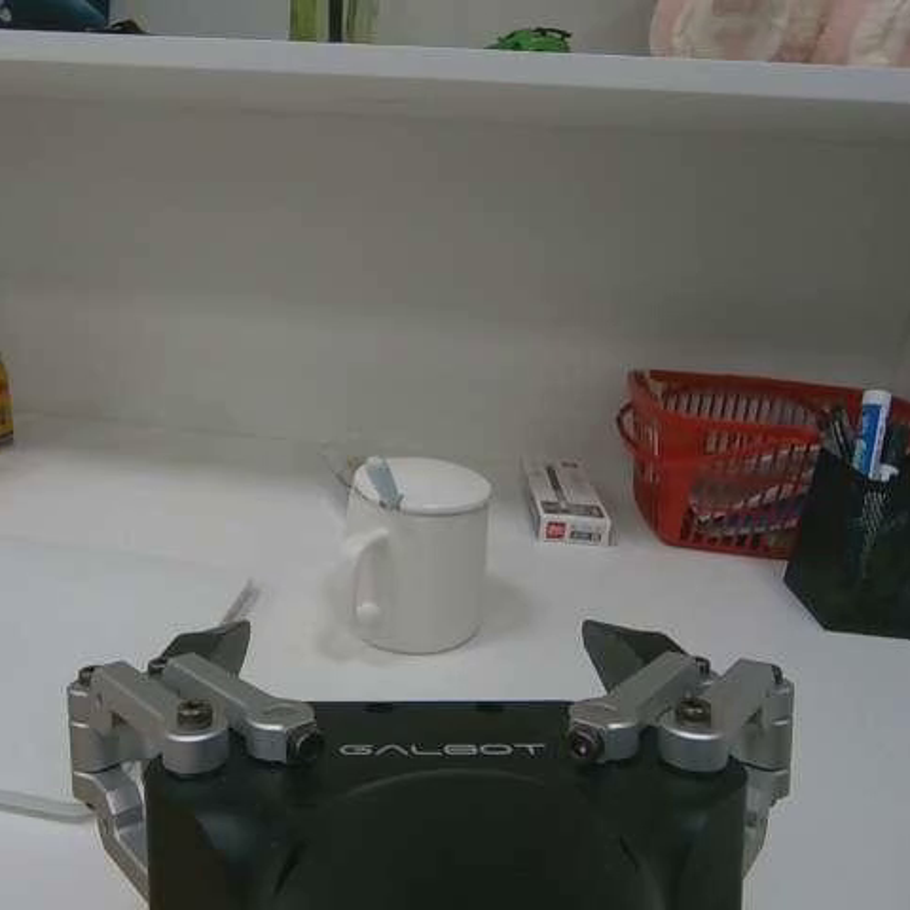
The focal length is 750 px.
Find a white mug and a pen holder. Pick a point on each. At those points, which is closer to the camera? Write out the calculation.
White mug: at (412, 548), depth ≈ 42.6 cm
Pen holder: at (880, 548), depth ≈ 48.6 cm
Compare the depths: 42.6 < 48.6
Answer: white mug
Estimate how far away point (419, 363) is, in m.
0.764
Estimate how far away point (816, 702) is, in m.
0.429
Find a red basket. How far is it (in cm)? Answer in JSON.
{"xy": [725, 446], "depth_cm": 56.5}
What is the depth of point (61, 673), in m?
0.390
